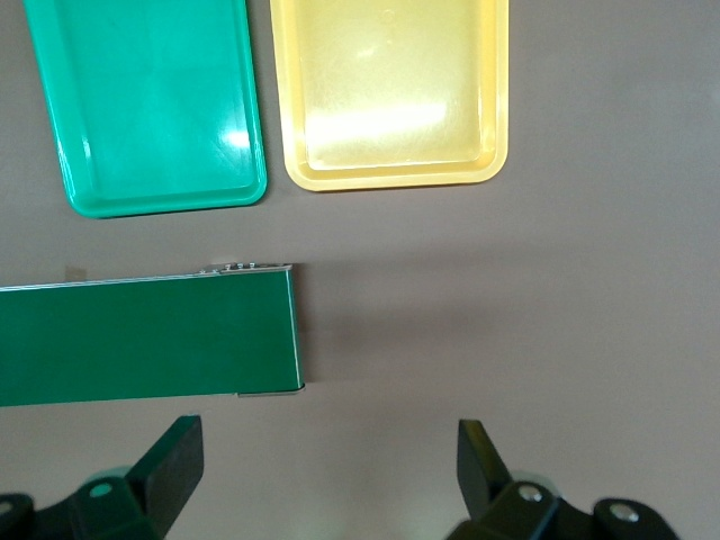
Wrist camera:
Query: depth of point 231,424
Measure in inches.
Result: Looks like 24.5 in.
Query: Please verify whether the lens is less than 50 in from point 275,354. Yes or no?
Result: yes
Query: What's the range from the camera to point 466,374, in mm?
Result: Around 597 mm.
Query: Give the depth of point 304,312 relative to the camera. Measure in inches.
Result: The camera is 23.0 in from point 304,312.
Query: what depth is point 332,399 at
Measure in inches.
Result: It's about 24.0 in away.
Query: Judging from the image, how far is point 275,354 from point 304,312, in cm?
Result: My estimate is 7.9 cm.
